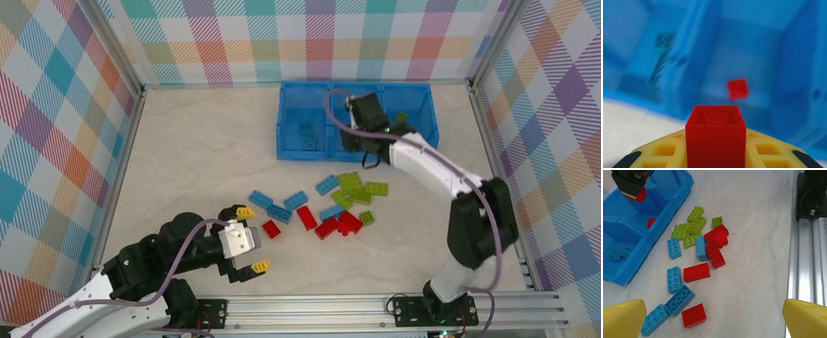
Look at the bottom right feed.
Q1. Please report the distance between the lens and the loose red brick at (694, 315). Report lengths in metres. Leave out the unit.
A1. 0.276

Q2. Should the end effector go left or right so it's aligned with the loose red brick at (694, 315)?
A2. left

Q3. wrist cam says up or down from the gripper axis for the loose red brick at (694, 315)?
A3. down

